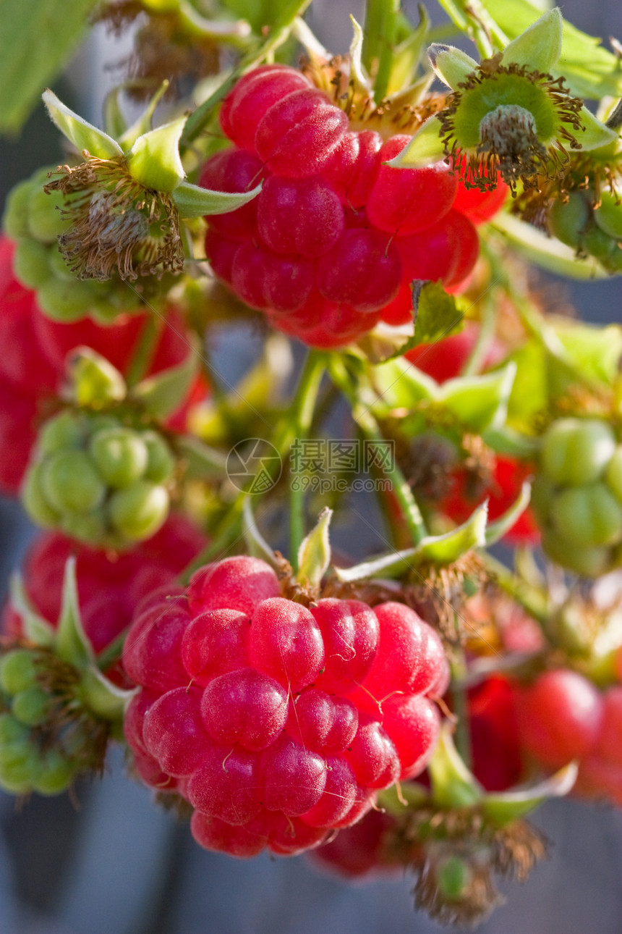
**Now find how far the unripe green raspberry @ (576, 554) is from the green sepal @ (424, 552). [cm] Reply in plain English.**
From the green sepal @ (424, 552) to the unripe green raspberry @ (576, 554) it is 1.6 cm.

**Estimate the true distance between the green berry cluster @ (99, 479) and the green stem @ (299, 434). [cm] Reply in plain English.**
A string stretched from the green berry cluster @ (99, 479) to the green stem @ (299, 434) would measure 1.5 cm.

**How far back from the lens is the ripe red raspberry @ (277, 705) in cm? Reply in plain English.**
Along the camera's viewing axis, the ripe red raspberry @ (277, 705) is 7.8 cm out.

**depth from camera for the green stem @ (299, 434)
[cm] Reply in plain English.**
The depth of the green stem @ (299, 434) is 9.8 cm.

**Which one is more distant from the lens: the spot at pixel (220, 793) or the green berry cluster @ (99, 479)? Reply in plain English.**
In terms of distance to the camera, between the spot at pixel (220, 793) and the green berry cluster @ (99, 479) the larger belongs to the green berry cluster @ (99, 479).

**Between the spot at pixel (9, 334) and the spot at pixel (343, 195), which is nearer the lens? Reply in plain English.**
In the depth comparison of the spot at pixel (343, 195) and the spot at pixel (9, 334), the closer one is the spot at pixel (343, 195).

